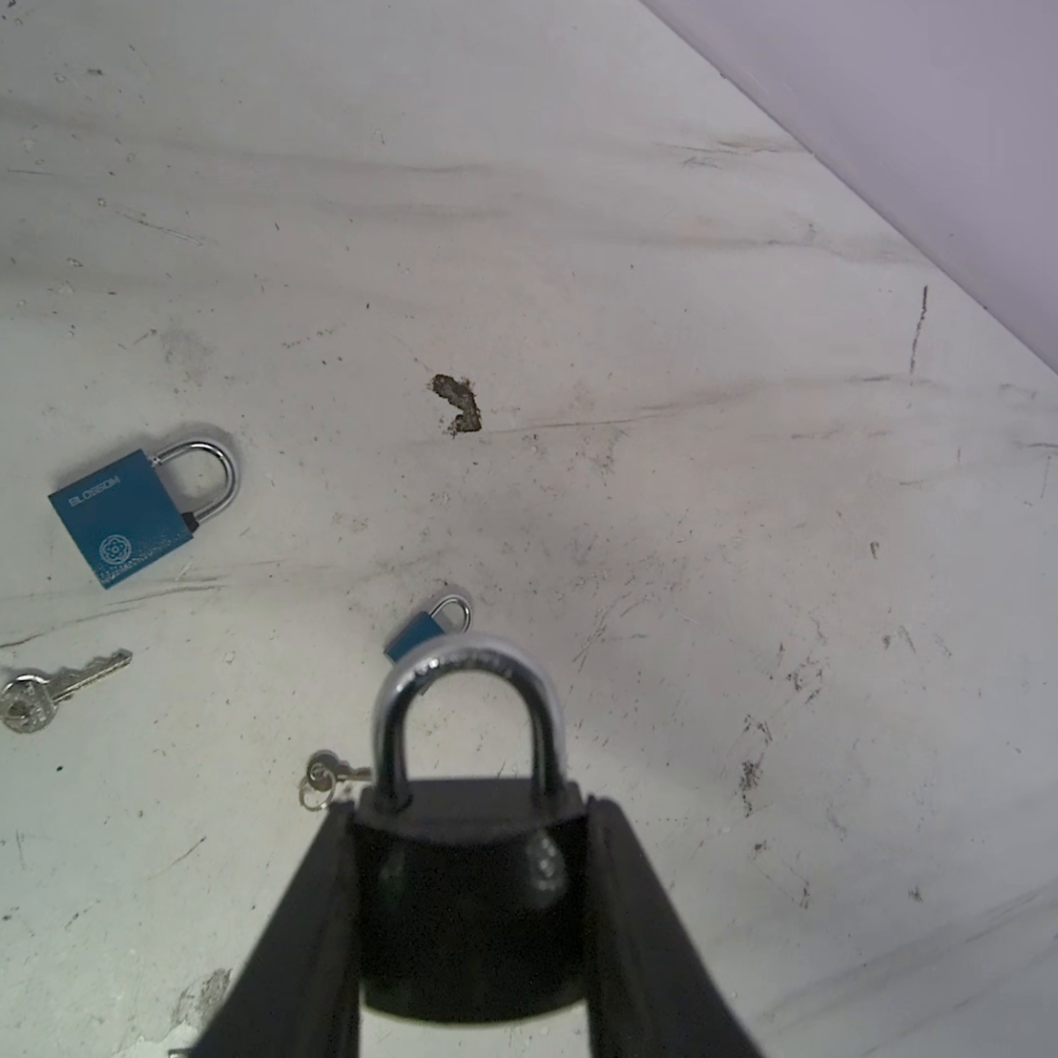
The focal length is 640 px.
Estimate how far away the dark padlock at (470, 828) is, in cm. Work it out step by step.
True span ≈ 3.2 cm
Edge pixels: (354, 828), (586, 828)
Span in the image = 586 − 354 = 232 px
Distance = focal length × true span / span in the image = 640 × 3.2 / 232 = 8.8 cm
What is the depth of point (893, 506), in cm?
43.7
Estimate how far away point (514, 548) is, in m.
0.32
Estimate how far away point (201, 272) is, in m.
0.27
